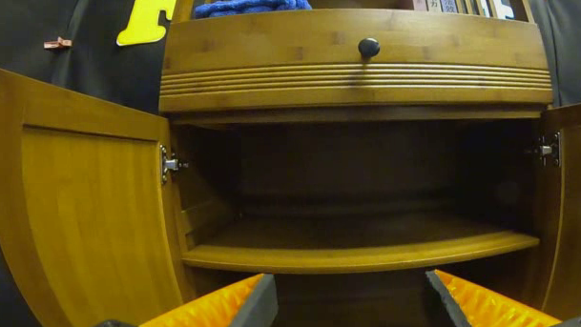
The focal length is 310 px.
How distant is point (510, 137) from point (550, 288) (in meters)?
0.304

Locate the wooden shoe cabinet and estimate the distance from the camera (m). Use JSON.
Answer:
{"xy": [358, 73], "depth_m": 0.334}

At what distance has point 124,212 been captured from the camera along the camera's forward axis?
286 mm

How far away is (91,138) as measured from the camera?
23.2 cm

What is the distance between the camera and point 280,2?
0.403 m

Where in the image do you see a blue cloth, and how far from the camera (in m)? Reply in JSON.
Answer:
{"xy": [251, 4], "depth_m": 0.416}

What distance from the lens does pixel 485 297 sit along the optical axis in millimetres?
101

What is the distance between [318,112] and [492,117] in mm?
227

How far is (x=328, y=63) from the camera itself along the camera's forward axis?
1.111 feet

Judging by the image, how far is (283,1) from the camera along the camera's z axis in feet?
1.313

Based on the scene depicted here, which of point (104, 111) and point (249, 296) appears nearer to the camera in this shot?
point (249, 296)

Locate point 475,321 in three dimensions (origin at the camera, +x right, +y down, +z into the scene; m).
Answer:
(0.064, 0.071, 0.085)

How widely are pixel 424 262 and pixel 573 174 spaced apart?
0.792ft

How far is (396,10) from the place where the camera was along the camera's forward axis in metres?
0.327

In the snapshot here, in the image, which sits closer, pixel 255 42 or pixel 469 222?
pixel 255 42

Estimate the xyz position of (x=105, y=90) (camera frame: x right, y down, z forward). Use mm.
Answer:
(-608, -241, 828)

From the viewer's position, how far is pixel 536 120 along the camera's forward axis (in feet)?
1.099

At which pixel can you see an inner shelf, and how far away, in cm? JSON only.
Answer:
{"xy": [358, 255], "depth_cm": 41.1}

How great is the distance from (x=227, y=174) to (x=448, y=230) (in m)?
0.467
